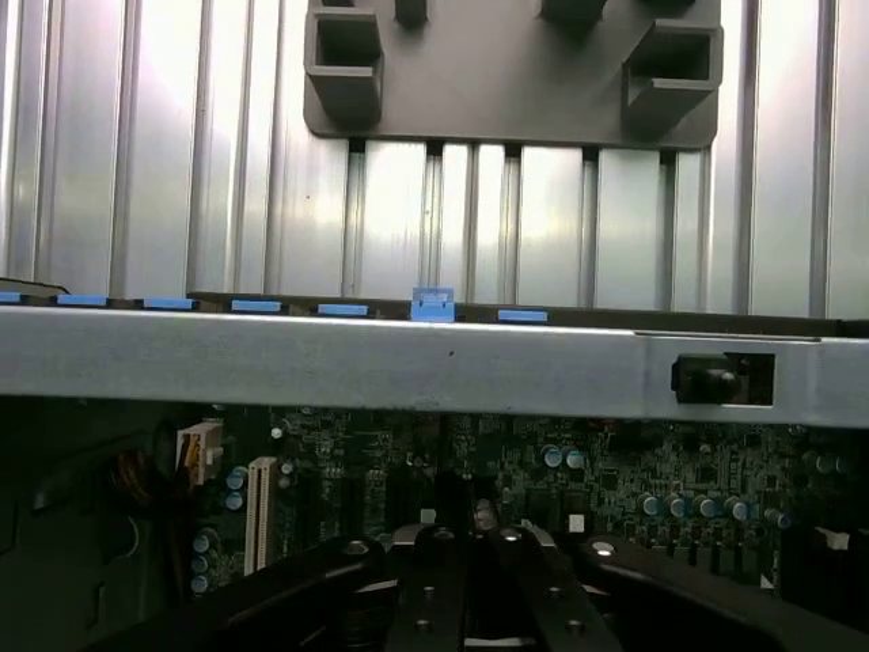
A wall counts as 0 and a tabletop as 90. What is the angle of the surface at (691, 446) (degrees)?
88 degrees
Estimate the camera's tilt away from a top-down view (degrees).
2 degrees
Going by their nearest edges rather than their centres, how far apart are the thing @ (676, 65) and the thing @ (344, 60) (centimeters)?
11.6 cm
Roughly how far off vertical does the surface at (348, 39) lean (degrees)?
7 degrees
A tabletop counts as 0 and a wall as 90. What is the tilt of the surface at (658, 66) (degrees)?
81 degrees
